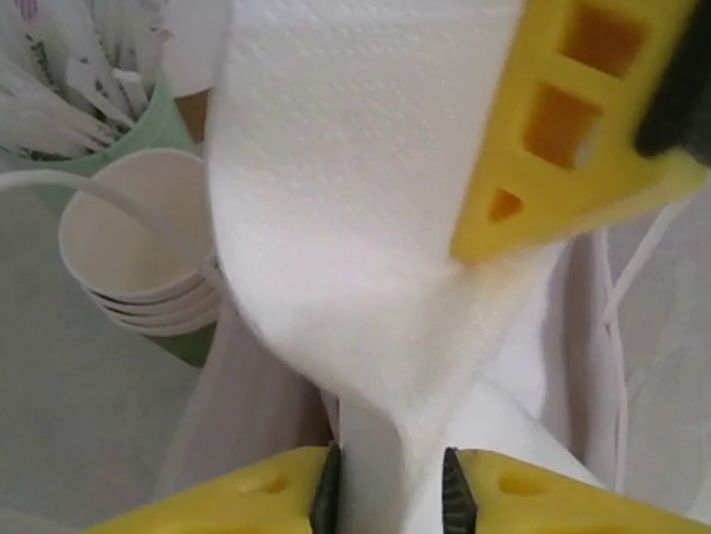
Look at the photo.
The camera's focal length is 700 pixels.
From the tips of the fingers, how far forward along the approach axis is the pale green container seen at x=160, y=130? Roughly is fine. About 13 inches.
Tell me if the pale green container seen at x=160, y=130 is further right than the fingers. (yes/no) No.
